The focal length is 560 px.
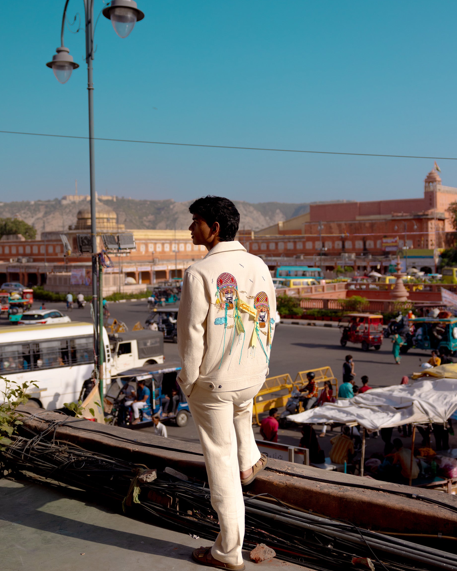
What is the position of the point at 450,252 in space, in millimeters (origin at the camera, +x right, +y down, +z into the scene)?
(20060, -2989, 50542)

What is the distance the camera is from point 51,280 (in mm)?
47415

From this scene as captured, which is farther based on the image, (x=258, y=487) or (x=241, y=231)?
(x=241, y=231)

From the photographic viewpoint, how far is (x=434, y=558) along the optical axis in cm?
230

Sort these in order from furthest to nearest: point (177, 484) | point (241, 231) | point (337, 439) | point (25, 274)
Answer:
point (241, 231), point (25, 274), point (337, 439), point (177, 484)

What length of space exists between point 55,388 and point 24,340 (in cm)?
125

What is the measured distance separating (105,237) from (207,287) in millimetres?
6641

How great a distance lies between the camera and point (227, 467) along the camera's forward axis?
2.49 meters

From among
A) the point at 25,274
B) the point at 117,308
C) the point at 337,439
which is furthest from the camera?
the point at 25,274

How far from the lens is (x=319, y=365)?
17.4m

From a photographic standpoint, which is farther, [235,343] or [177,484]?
[177,484]

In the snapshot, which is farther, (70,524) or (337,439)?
(337,439)

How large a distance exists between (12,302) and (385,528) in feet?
113

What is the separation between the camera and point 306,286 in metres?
34.8

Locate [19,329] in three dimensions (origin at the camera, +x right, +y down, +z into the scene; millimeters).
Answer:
(-4591, 962, 12355)

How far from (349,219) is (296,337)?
52471 millimetres

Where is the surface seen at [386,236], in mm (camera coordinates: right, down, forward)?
(17407, -5444, 61554)

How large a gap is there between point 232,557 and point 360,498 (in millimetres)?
685

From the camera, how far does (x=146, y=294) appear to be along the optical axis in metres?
44.3

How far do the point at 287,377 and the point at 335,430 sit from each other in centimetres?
222

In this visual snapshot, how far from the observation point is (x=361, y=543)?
2.48 meters

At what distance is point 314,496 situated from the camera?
113 inches

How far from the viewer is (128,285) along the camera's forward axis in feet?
150
